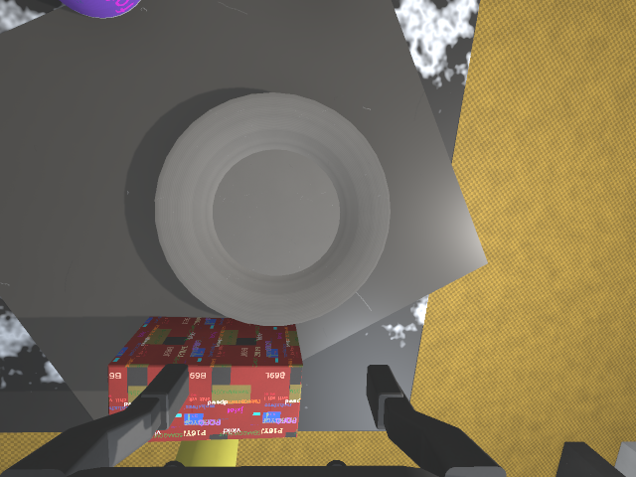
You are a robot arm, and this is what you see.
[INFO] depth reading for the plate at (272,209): 0.281 m
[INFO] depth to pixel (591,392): 1.477 m
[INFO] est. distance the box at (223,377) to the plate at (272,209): 0.133 m
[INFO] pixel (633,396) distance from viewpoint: 1.516 m
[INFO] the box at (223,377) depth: 0.221 m
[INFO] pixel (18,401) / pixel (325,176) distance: 0.322 m
